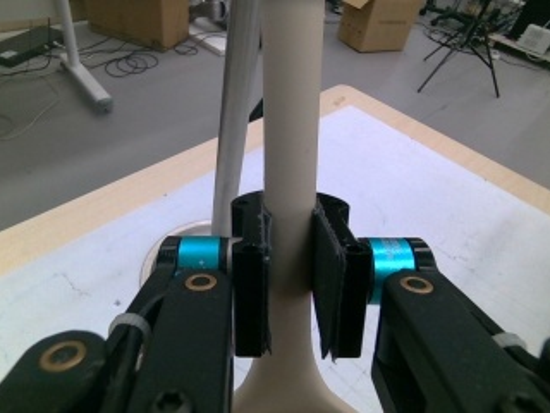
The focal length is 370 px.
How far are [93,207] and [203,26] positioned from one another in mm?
2283

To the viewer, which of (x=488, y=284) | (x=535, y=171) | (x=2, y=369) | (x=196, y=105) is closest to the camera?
(x=2, y=369)

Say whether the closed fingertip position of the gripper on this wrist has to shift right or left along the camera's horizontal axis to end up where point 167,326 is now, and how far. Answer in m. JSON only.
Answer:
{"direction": "left", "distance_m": 0.020}

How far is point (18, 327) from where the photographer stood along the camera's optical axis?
0.296 metres

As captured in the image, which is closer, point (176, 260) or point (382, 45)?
point (176, 260)

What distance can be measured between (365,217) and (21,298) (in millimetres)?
379

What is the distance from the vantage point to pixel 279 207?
0.095m

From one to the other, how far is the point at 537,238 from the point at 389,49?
258.6 cm

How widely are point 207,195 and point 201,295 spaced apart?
1.297 feet

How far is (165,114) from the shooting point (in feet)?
5.454

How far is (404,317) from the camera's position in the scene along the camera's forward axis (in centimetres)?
6.5

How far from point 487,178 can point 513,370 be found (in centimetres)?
63.2

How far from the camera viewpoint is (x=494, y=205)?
21.26 inches

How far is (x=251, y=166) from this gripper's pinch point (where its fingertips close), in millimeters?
404

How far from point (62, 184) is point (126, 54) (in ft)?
3.516

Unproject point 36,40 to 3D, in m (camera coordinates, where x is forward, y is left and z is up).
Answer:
(1.828, 1.233, 0.861)

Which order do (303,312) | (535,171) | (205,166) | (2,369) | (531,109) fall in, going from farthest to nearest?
(531,109)
(535,171)
(205,166)
(2,369)
(303,312)

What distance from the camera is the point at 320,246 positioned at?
9.3cm

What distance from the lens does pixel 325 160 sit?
0.544 metres

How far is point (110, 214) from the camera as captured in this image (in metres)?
0.410

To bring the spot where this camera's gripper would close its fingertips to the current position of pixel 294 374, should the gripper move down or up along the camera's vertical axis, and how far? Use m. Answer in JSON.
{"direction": "down", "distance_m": 0.041}

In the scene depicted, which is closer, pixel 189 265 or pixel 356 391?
pixel 189 265

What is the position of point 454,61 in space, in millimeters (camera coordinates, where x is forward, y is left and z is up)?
(2879, -1346, 1095)

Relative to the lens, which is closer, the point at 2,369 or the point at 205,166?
the point at 2,369

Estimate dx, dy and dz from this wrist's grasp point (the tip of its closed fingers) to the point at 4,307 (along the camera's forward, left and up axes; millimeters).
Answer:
(193, 238, -81)

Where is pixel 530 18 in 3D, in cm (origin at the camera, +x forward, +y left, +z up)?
(310.8, -204.0, 151.2)

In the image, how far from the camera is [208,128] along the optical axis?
1.651 m
